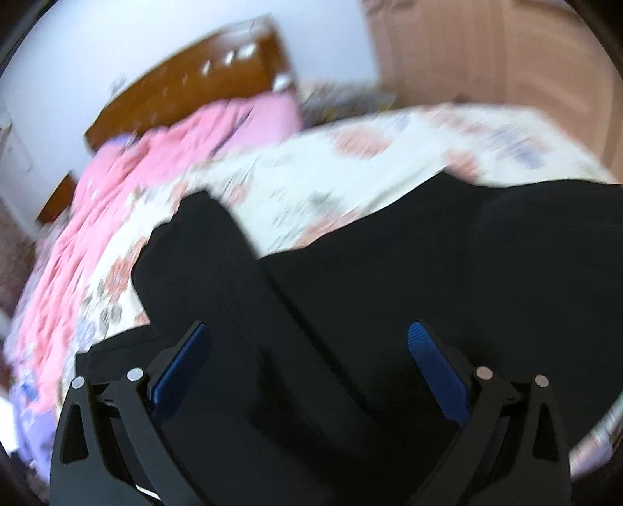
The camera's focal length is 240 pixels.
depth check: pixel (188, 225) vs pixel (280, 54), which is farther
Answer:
pixel (280, 54)
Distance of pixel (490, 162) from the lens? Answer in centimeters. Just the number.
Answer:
24.5
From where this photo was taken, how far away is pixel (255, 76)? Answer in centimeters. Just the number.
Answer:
113.6
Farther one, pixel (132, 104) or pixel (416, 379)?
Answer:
pixel (132, 104)
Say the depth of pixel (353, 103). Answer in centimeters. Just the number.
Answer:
113.5
